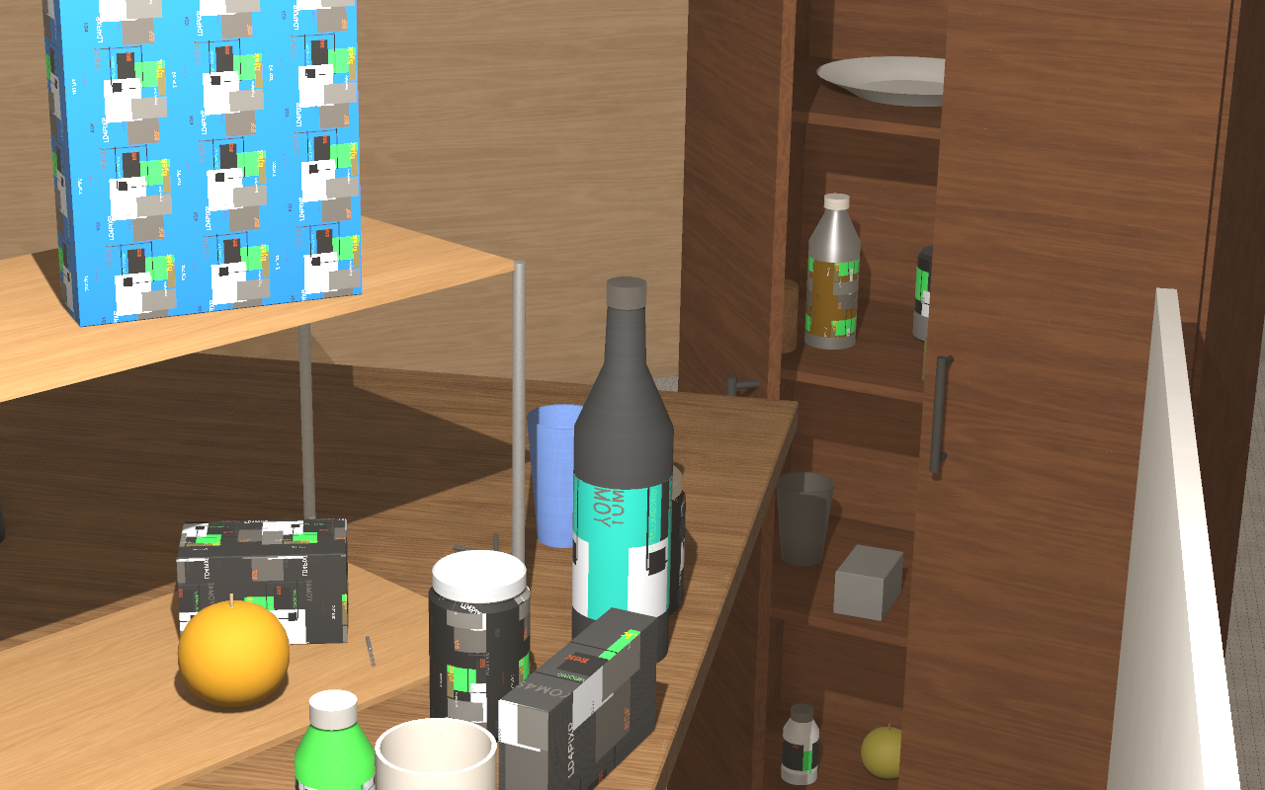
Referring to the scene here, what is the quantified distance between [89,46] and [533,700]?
0.514m

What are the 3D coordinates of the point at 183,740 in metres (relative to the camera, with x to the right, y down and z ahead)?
(-0.320, 0.246, 1.620)

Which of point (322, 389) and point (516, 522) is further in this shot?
point (322, 389)

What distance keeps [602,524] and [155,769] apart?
375mm

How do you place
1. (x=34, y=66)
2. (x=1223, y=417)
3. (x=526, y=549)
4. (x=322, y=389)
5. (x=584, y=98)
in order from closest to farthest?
(x=526, y=549)
(x=322, y=389)
(x=1223, y=417)
(x=34, y=66)
(x=584, y=98)

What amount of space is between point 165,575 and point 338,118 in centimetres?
52.7

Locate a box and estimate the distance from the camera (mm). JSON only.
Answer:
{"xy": [270, 573], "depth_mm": 1749}

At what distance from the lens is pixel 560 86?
4311mm

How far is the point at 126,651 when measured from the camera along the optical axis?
175.5cm

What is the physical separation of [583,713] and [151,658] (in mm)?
395

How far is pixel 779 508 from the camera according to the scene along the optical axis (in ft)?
9.429

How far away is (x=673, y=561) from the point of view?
1.826m

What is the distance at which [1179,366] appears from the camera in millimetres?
2022

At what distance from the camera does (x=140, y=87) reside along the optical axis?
58.45 inches

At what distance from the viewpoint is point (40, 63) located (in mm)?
4002

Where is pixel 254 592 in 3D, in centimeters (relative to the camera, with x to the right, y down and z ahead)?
(-29.2, 15.2, 175.3)

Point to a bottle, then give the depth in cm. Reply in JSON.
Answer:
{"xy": [334, 747], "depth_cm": 141.6}

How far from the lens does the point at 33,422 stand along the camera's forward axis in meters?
2.252
